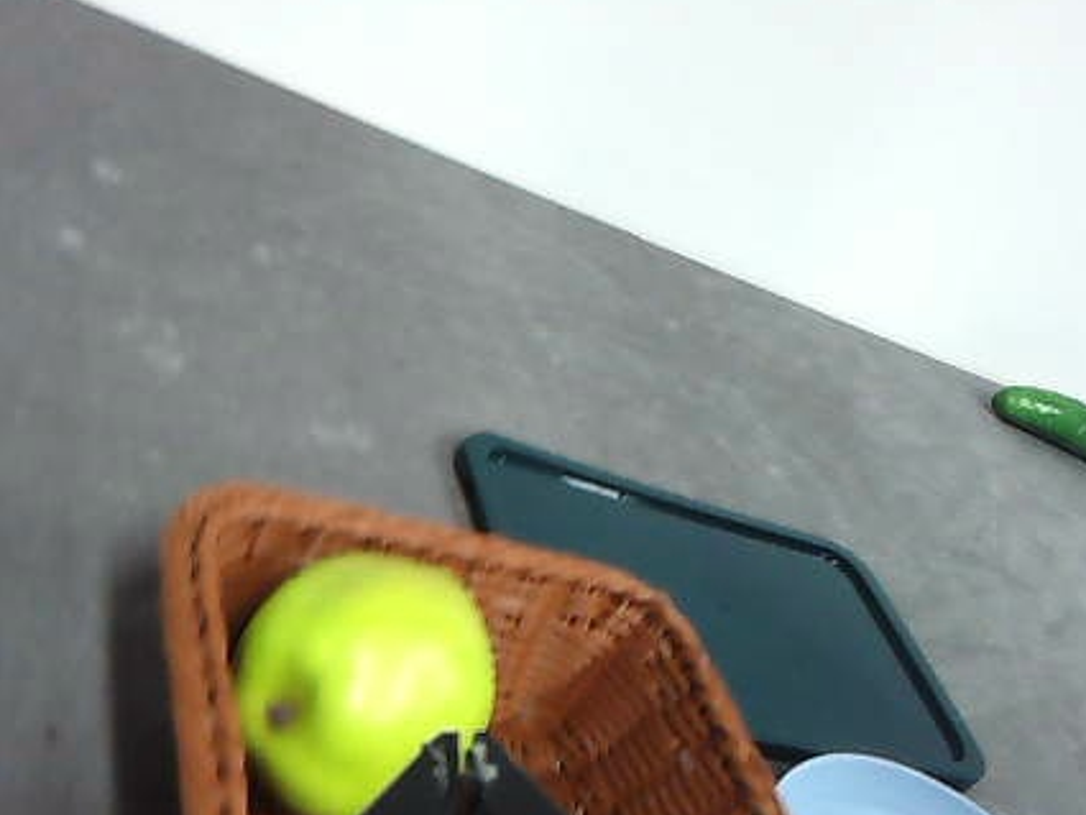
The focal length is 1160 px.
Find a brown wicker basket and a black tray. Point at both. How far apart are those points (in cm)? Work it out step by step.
Brown wicker basket: pixel (617, 714), depth ≈ 40.9 cm
Black tray: pixel (829, 675), depth ≈ 56.3 cm
Difference across the image ≈ 12.3 cm
Depth difference = 56.3 − 40.9 = 15.4 cm
Distance = √(difference across the image² + depth difference²) = √(12.3² + 15.4²) = 19.7 cm
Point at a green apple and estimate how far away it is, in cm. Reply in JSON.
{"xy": [369, 657], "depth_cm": 29.5}
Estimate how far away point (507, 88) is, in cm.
79.2
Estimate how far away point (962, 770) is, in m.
0.555
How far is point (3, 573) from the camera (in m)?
0.359
